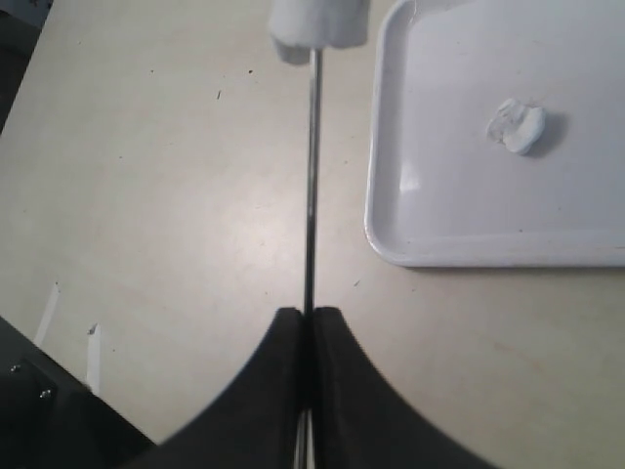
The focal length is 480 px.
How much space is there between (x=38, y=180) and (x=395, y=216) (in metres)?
0.56

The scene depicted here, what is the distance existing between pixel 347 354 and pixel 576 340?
182 mm

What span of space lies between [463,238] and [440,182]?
39 mm

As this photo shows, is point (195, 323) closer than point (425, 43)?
No

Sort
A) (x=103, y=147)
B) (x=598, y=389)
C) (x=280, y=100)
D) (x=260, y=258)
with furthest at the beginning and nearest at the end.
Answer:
1. (x=103, y=147)
2. (x=280, y=100)
3. (x=260, y=258)
4. (x=598, y=389)

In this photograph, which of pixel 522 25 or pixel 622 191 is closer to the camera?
pixel 622 191

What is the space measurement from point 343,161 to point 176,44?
30.1 centimetres

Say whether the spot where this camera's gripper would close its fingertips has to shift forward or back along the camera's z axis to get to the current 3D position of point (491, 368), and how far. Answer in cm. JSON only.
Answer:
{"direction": "forward", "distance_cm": 12.6}

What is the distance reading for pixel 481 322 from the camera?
25.5 centimetres

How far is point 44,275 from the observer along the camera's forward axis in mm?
573

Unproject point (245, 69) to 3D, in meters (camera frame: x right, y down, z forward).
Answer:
(-0.061, -0.134, 0.447)

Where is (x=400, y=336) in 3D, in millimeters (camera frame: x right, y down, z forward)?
(52, 71, 280)

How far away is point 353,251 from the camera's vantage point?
31.7 centimetres

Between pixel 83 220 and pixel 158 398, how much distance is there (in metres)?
0.26

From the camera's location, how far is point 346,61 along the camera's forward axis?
0.37 m

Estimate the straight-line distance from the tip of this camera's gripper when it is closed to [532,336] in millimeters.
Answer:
164

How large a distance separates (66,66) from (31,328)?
1.280 feet

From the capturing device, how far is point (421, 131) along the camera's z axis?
31.1 cm

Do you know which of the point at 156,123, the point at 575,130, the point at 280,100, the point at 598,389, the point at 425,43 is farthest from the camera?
the point at 156,123

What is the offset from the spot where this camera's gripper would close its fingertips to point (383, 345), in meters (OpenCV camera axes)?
(0.043, 0.045, 0.165)

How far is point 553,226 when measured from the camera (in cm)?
24.7

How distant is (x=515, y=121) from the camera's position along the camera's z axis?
0.864 feet

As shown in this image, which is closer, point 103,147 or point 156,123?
point 156,123

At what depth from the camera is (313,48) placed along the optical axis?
0.312 ft

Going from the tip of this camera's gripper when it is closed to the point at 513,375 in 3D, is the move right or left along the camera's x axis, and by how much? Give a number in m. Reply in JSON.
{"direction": "right", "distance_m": 0.100}

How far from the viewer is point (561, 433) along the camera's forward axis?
0.22 metres

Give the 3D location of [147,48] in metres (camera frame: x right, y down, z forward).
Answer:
(-0.195, -0.199, 0.580)
